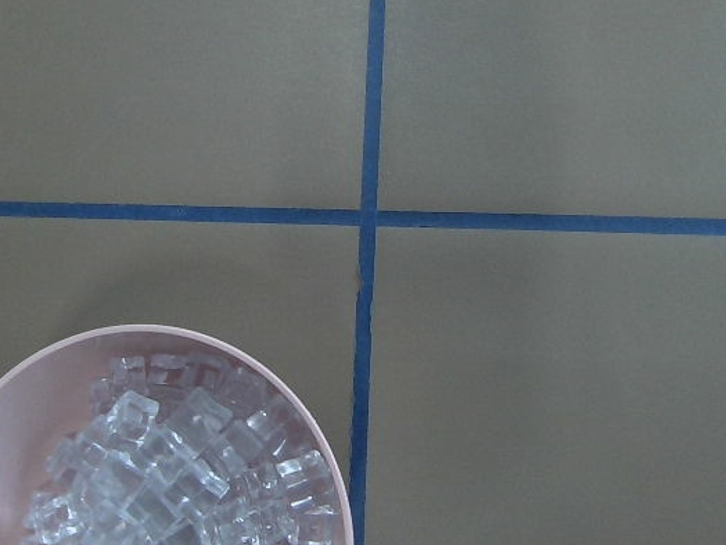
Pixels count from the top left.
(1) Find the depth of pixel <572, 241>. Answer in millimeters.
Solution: 395 millimeters.
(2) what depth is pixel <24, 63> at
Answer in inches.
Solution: 16.5 inches.
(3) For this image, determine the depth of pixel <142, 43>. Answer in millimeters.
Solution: 417 millimeters.
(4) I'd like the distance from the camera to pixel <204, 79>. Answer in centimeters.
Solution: 41.3 centimeters.
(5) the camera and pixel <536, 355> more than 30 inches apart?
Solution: No.
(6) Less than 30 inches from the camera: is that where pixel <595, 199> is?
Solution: Yes.
